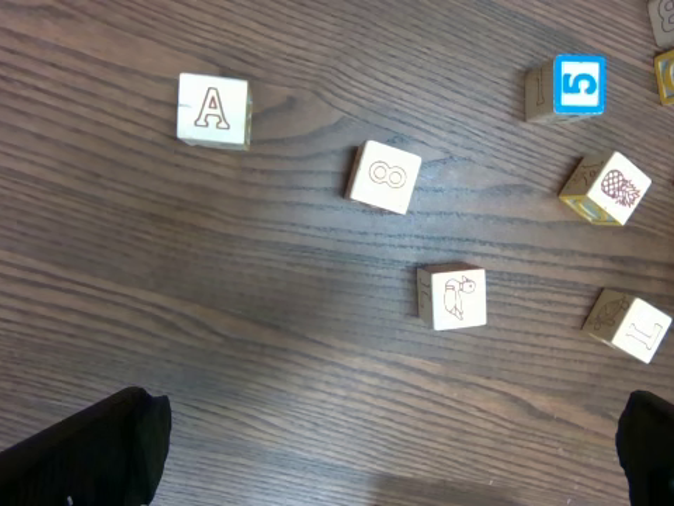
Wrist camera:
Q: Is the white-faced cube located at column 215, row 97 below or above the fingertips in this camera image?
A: above
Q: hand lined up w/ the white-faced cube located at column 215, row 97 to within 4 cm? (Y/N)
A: N
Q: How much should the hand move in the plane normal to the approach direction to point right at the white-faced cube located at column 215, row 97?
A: left by 7.4 cm, then up by 4.5 cm
